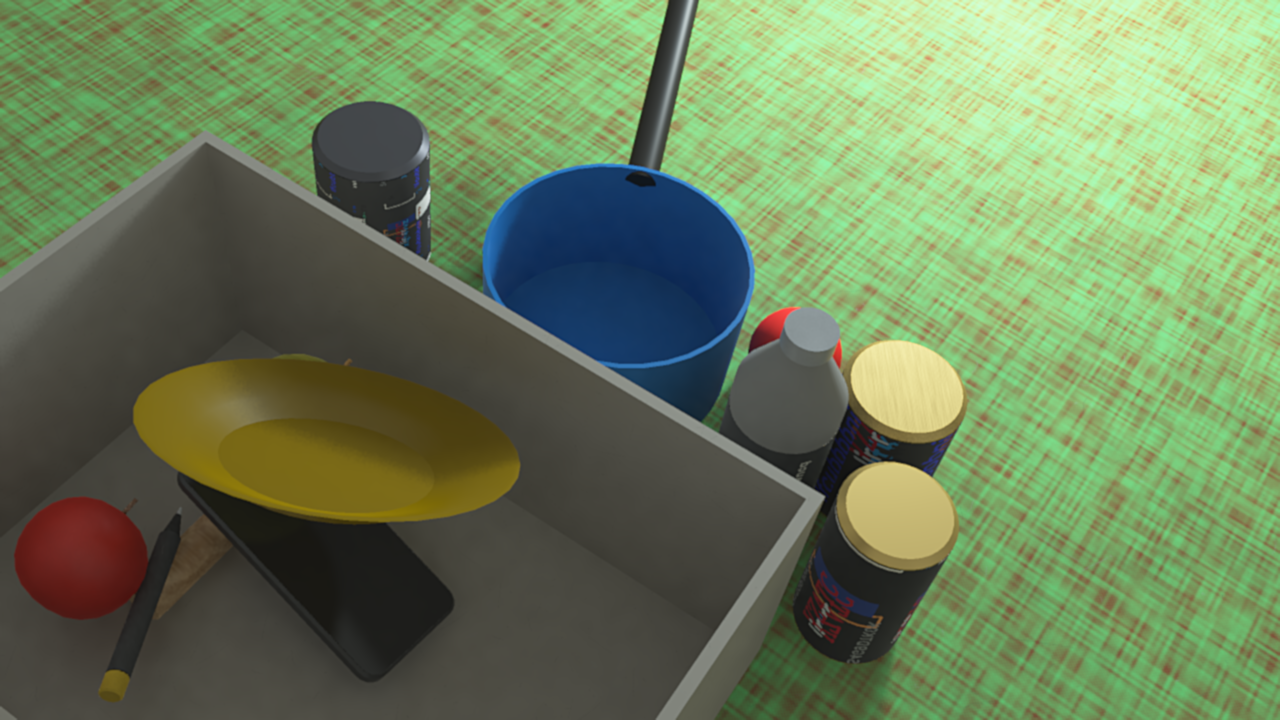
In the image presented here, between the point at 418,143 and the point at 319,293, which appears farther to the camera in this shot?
the point at 418,143

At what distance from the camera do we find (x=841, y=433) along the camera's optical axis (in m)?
0.770

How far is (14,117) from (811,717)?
0.706 m

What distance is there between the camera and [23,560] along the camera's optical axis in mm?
666

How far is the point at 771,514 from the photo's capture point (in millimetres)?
658

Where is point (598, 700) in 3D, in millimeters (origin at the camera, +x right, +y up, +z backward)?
(-23, -191, -734)

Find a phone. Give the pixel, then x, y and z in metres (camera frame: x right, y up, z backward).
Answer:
(336, 578), at (-0.167, -0.120, -0.723)

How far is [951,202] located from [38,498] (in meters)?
0.677

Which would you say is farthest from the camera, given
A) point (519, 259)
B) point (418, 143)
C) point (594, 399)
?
point (519, 259)

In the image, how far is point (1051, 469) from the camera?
873mm

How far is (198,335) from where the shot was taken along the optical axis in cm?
82.2

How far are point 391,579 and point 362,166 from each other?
0.258 m

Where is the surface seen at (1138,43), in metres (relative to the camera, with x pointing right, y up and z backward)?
(0.447, 0.284, -1.176)

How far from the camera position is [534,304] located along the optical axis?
2.963 ft

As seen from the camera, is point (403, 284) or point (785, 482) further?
point (403, 284)

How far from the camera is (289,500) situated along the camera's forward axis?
1.925 ft

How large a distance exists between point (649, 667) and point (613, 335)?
242 millimetres

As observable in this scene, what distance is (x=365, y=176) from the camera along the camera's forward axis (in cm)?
81.5
